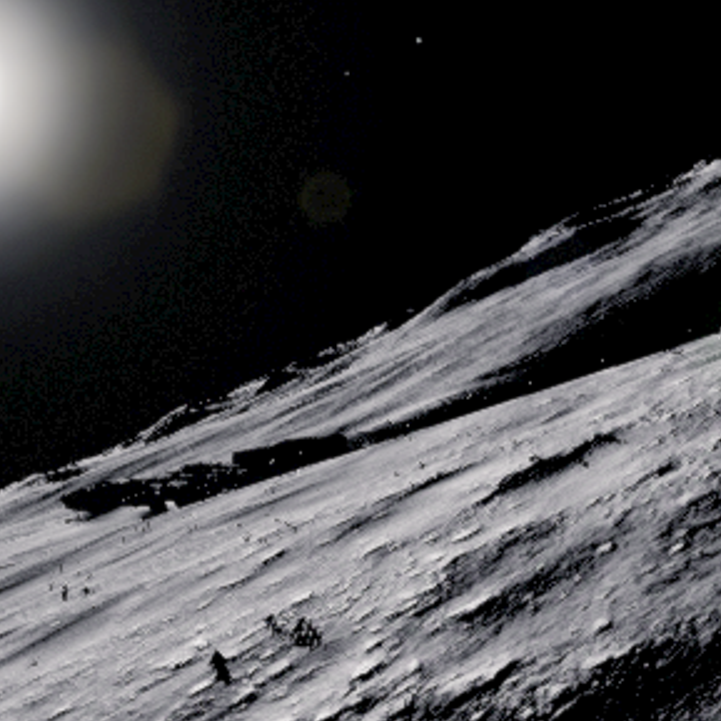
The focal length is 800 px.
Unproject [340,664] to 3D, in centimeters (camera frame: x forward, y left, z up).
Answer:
(227, 4, -78)

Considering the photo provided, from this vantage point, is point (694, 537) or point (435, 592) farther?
point (435, 592)

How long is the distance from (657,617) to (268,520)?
15.3 ft

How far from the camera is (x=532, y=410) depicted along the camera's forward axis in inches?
251

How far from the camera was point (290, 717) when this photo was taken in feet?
6.89

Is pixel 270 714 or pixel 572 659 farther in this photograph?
pixel 270 714

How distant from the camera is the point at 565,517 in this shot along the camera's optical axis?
2569 mm

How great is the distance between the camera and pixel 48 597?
22.0 feet

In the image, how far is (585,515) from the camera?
98.5 inches

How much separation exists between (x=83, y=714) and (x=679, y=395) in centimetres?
269

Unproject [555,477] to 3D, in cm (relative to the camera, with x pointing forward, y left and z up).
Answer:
(308, -75, -43)

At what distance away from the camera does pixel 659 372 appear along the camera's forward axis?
5490 millimetres

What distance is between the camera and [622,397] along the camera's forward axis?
15.5 feet

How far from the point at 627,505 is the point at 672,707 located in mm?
1092

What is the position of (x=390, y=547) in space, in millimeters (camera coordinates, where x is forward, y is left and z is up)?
(3215, -134, -690)

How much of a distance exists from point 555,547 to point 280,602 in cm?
123

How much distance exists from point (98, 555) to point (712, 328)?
76447 mm

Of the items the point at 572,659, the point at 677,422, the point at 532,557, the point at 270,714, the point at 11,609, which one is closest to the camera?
the point at 572,659

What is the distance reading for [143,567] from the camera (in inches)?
247

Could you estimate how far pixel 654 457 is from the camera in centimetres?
273

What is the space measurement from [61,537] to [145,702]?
1629cm

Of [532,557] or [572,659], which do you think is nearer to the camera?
[572,659]

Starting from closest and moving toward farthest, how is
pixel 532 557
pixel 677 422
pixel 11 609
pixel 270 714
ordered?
pixel 270 714
pixel 532 557
pixel 677 422
pixel 11 609
